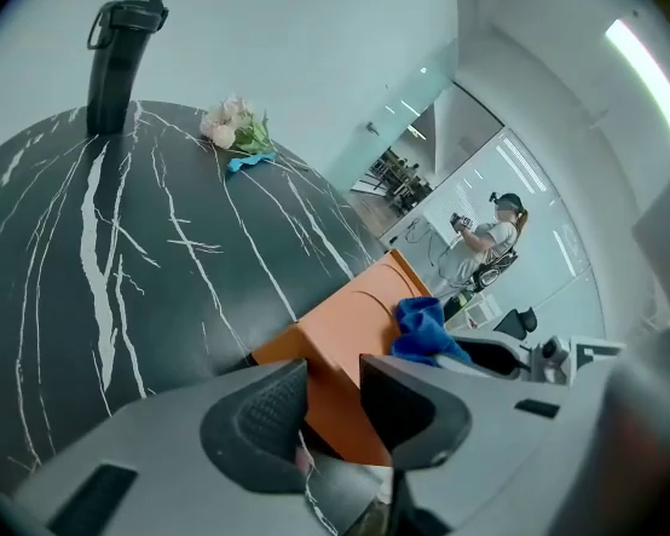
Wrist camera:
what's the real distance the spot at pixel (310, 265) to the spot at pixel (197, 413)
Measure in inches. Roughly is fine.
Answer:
~9 inches.
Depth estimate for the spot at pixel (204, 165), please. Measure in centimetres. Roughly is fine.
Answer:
~23 centimetres.
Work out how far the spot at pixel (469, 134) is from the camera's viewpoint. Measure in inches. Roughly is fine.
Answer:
~87 inches.
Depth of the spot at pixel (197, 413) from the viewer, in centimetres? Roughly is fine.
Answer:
~4 centimetres.
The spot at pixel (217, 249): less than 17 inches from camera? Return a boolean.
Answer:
True
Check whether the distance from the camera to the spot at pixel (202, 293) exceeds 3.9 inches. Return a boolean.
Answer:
True
